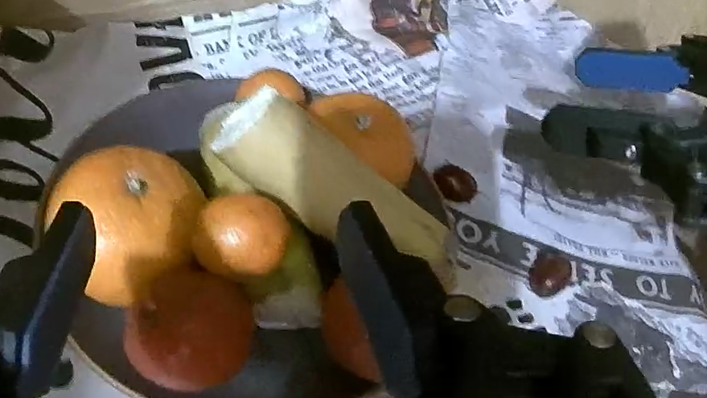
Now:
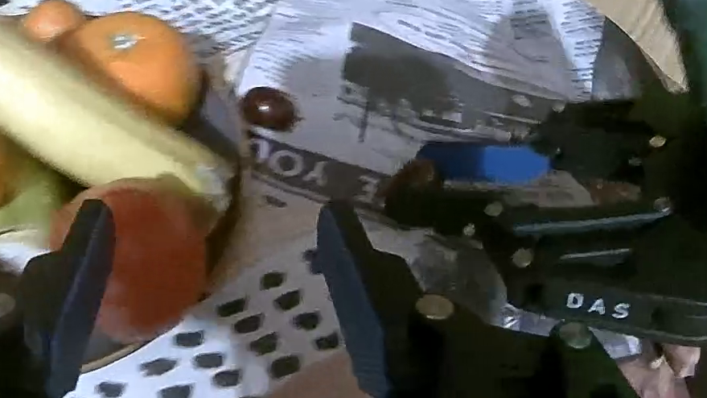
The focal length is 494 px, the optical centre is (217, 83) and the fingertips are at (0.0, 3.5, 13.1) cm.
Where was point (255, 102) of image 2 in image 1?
[445, 177]
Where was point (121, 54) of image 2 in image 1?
[364, 133]
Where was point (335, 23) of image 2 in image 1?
[492, 105]
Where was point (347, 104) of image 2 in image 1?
[509, 180]
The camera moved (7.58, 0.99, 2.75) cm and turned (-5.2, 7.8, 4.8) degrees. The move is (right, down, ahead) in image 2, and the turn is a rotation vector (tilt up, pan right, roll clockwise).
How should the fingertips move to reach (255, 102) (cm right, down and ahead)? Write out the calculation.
Match in image 1: (445, 177)
Lens distortion: too large to triangulate
Estimated depth ~ 24.2 cm
Right of the camera = (x - centre x) * depth / focal length = (255 - 217) * 24.2 / 494 = 1.9 cm
Down from the camera = (y - centre y) * depth / focal length = (102 - 83) * 24.2 / 494 = 0.9 cm
Offset = (right, down, depth) - fingertips = (1.9, 0.9, 24.2) - (0.0, 3.5, 13.1) = (1.9, -2.6, 11.1) cm
If I closed now, would that point be between the fingertips? no
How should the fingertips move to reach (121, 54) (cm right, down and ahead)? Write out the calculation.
Match in image 1: (364, 133)
Lens distortion: small
With the camera's turn undone = (364, 133) rotated by (5.2, -7.8, -4.8) degrees = (294, 78)
Disparity in x = 294 - 121 = 173 px
Pixels from centre = 294 - 217 = 77 px
Depth = (focal length * move right - pixels from centre * move ahead) / disparity = (494 * 7.58 - 77 * 2.75) / 173 = (3744.52 - 211.75) / 173 = 3532.77 / 173 = 20.4 cm
Right of the camera = (x - centre x) * depth / focal length = (121 - 217) * 20.4 / 494 = -4.0 cm
Down from the camera = (y - centre y) * depth / focal length = (54 - 83) * 20.4 / 494 = -1.2 cm
Offset = (right, down, depth) - fingertips = (-4.0, -1.2, 20.4) - (0.0, 3.5, 13.1) = (-4.0, -4.7, 7.3) cm
If I closed now, would that point be between the fingertips? no
